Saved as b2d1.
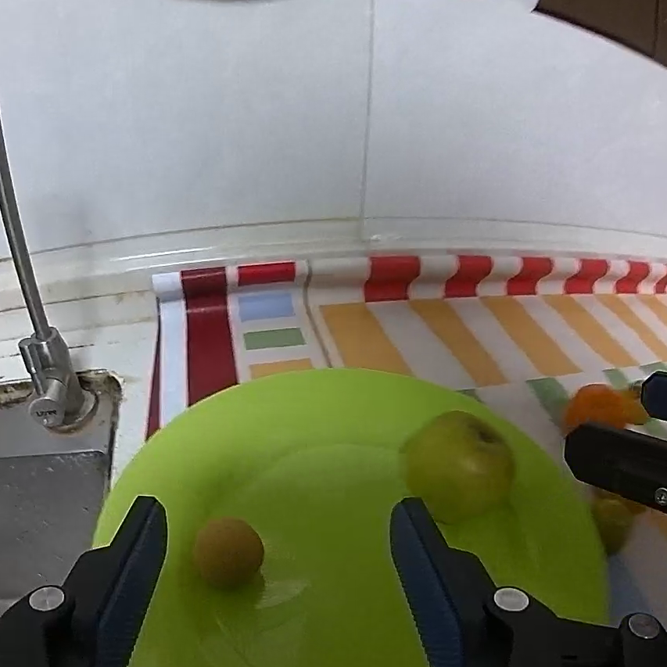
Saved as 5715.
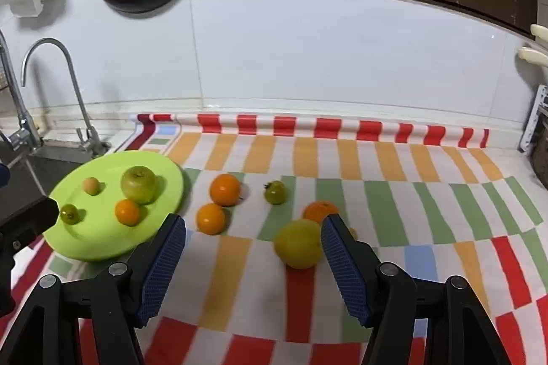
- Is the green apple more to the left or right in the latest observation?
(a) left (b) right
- (a) left
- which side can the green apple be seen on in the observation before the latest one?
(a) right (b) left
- (a) right
